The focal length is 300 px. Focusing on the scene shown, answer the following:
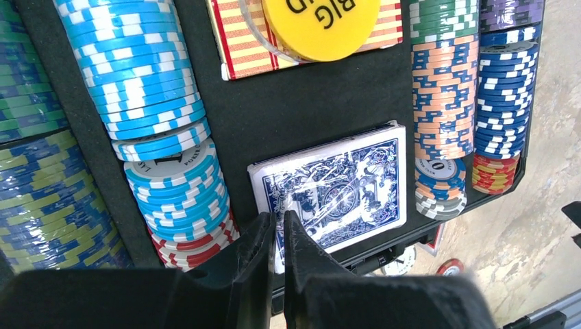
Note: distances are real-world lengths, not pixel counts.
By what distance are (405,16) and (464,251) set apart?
27.1 cm

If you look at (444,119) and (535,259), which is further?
(535,259)

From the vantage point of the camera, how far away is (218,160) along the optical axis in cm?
13.8

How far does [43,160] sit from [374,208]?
15.6cm

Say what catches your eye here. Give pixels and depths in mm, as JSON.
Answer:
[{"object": "card deck", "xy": [336, 186], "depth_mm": 159}]

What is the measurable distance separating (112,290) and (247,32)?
11.1cm

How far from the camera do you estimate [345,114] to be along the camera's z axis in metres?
0.16

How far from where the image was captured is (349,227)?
0.17m

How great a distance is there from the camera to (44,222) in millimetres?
108

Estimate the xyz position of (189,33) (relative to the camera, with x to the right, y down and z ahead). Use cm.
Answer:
(-4.3, -5.4, 12.0)

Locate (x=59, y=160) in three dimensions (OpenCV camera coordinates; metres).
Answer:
(-0.088, -0.002, 0.109)

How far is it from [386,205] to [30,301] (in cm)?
16.8

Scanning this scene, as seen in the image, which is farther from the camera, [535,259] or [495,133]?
[535,259]

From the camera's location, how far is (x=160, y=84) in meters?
0.11

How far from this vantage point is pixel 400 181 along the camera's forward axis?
0.18 m

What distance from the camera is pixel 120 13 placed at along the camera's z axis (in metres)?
0.10

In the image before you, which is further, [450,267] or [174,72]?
[450,267]

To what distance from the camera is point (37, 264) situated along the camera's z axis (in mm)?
110
